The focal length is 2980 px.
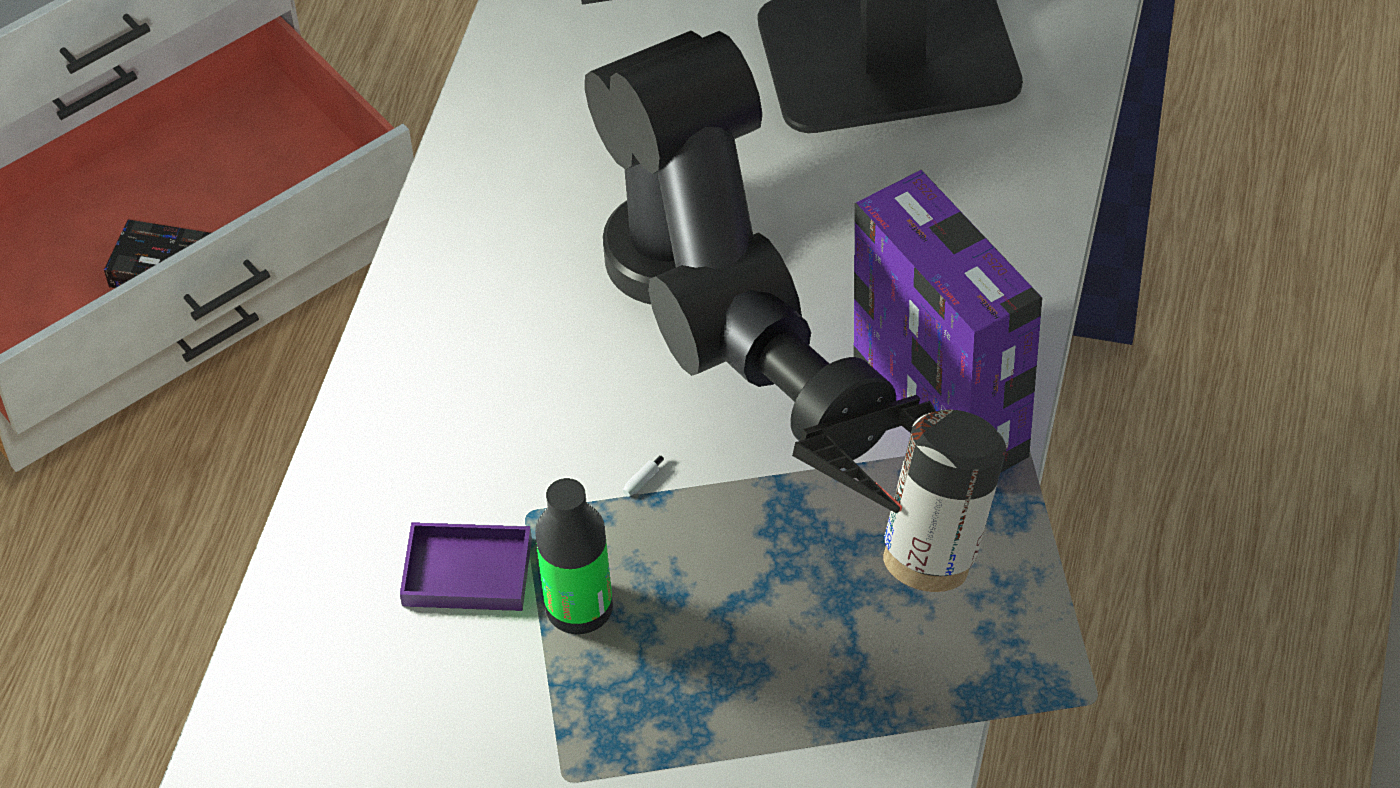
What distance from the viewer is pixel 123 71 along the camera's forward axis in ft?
11.156

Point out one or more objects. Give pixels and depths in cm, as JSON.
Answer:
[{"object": "tray", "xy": [466, 566], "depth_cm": 238.1}, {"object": "box", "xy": [944, 310], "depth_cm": 228.2}]

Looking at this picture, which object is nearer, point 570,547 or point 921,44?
point 570,547

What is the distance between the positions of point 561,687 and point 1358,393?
162.5 centimetres

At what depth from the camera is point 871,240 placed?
234.5 centimetres

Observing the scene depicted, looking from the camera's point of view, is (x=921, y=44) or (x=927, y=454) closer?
(x=927, y=454)

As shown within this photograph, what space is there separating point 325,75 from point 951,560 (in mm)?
1579

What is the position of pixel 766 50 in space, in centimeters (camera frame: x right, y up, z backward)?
(6.1, 31.3, -272.0)

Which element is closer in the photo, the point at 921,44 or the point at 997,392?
the point at 997,392

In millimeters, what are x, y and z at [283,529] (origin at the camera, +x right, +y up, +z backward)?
(-337, -110, -2415)

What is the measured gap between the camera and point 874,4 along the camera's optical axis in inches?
103.48

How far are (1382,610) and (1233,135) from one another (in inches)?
29.86

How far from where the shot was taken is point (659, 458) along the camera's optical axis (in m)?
2.434

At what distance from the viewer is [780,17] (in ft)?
9.003

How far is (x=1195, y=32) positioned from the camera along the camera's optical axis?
402.9 centimetres

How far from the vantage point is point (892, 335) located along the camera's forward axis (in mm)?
2395

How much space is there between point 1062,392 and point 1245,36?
0.671m

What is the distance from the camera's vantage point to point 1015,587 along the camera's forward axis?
92.63 inches
